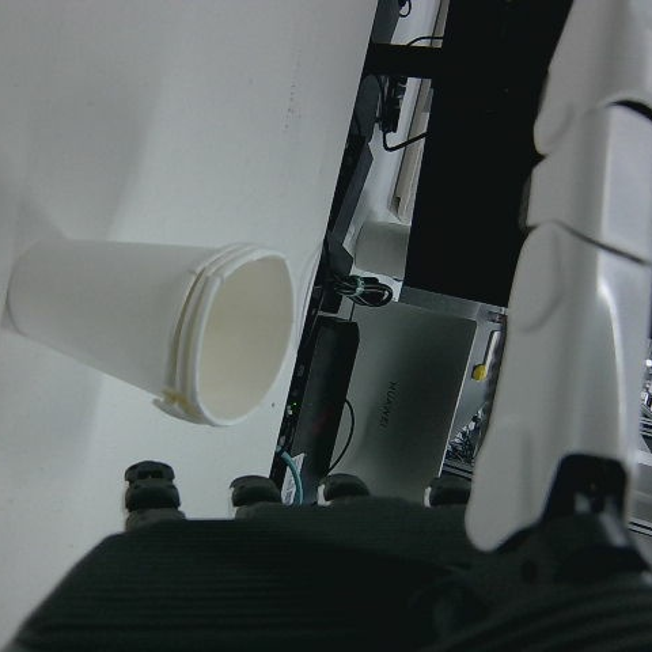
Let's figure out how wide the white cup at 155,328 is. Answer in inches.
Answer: about 2.4 inches
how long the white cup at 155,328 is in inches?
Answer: about 5.3 inches
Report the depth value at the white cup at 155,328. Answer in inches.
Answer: about 9.4 inches
